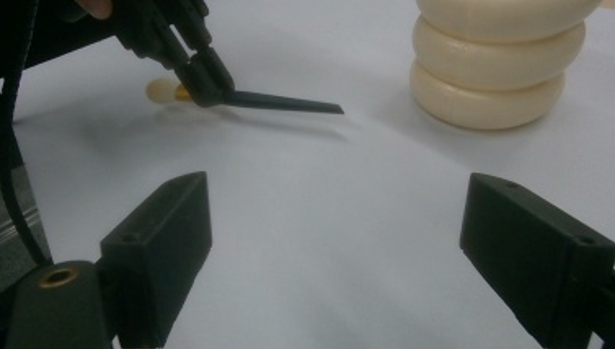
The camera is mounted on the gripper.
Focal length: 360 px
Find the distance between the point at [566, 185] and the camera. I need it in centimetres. Maybe 21.1 centimetres.
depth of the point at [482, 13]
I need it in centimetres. It's about 19.1 centimetres away.
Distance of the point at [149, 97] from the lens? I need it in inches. 13.3 inches, roughly.
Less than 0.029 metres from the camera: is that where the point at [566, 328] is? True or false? False.
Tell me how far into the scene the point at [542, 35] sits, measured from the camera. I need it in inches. 7.6 inches or so.
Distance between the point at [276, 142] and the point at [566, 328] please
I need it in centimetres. My estimate is 22.0 centimetres.
